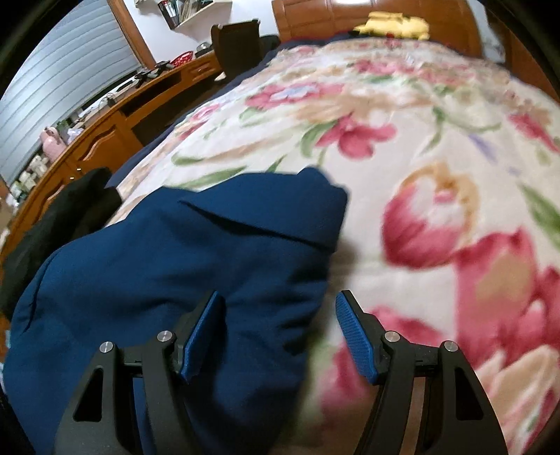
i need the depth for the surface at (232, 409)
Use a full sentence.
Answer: The range from the camera to the surface at (232, 409) is 0.065 meters.
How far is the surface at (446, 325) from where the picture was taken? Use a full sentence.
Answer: The surface at (446, 325) sits 0.069 meters from the camera.
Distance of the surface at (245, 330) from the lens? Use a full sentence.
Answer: Measured from the camera, the surface at (245, 330) is 0.092 meters away.
